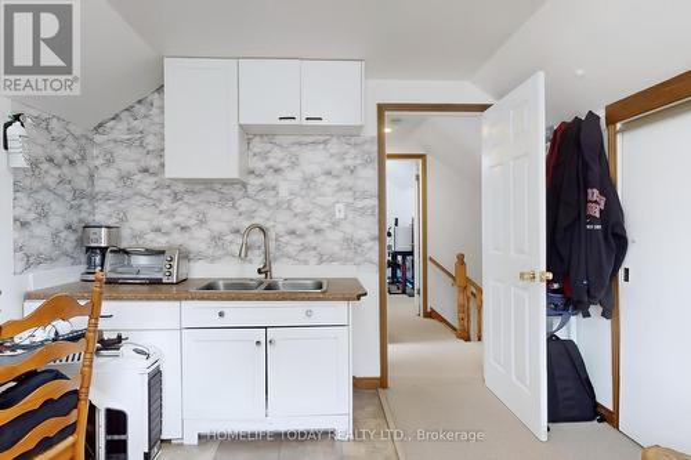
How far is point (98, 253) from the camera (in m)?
2.678
